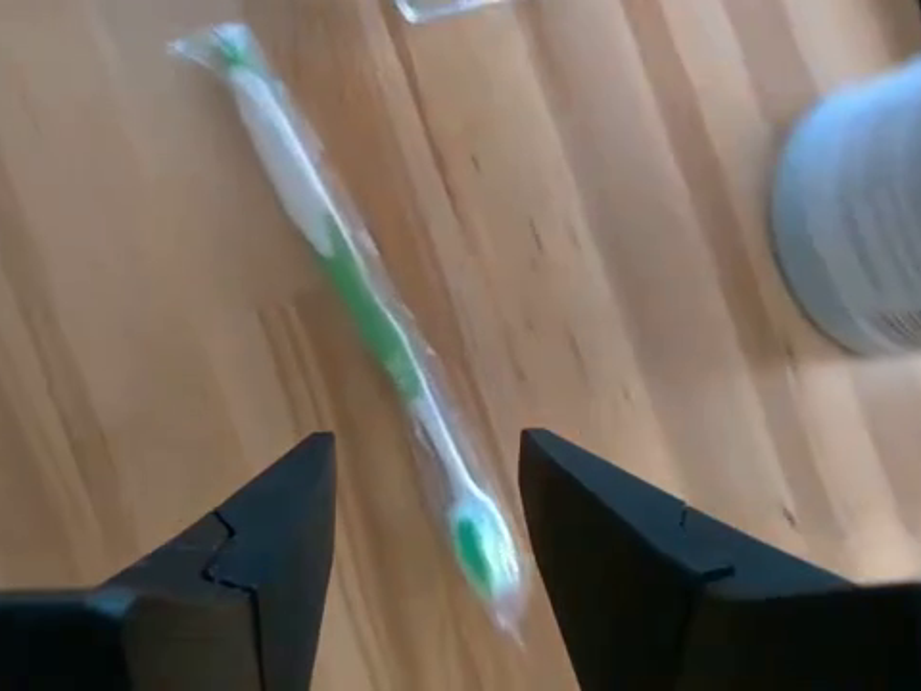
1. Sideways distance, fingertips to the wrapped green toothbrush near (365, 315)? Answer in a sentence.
The lateral offset of the wrapped green toothbrush near (365, 315) from the gripper fingertips is 1.5 cm left.
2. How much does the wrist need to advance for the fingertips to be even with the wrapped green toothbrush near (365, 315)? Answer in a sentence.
The fingertips would come level with the wrapped green toothbrush near (365, 315) after a forward move of 8.9 cm.
